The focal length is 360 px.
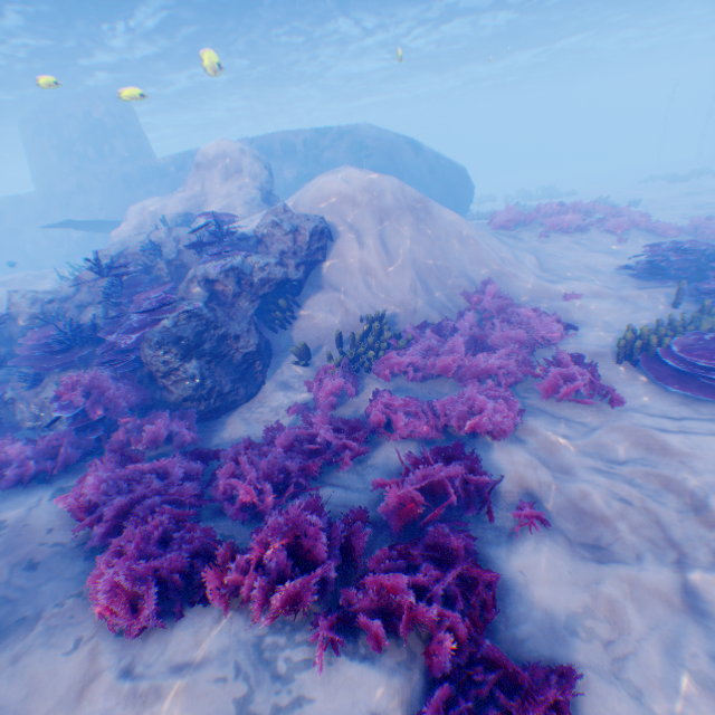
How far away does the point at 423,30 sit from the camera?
85.6 ft

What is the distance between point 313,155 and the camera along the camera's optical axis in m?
19.6

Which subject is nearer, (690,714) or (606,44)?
(690,714)

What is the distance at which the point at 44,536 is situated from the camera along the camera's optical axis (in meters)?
4.15

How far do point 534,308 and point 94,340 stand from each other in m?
9.67

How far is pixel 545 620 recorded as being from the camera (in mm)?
3295

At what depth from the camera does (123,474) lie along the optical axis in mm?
4574

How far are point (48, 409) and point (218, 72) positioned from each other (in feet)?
34.2

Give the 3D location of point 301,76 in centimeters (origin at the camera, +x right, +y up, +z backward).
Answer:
(-511, 2547, -3241)

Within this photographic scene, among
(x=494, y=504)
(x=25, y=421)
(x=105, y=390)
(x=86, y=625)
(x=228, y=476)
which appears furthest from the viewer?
(x=25, y=421)

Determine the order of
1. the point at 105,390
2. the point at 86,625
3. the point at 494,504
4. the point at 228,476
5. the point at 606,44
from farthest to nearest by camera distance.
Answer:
the point at 606,44 > the point at 105,390 > the point at 228,476 > the point at 494,504 > the point at 86,625

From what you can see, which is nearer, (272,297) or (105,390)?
(105,390)

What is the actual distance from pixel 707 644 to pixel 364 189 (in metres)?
9.89

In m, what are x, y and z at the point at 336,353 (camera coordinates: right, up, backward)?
(-0.48, 0.09, -8.27)

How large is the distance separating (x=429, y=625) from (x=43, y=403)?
8048mm

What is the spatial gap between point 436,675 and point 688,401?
5779 mm

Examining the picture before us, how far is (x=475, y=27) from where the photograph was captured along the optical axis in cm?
2695

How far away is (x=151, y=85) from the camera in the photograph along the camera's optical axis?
2880 centimetres

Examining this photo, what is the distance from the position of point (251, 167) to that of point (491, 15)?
2409 centimetres

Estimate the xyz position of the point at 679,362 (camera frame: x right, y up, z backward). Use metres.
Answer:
(5.39, -0.08, -5.98)

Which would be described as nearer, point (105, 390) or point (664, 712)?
point (664, 712)

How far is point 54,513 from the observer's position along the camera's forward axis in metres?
4.54

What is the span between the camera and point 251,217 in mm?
10906
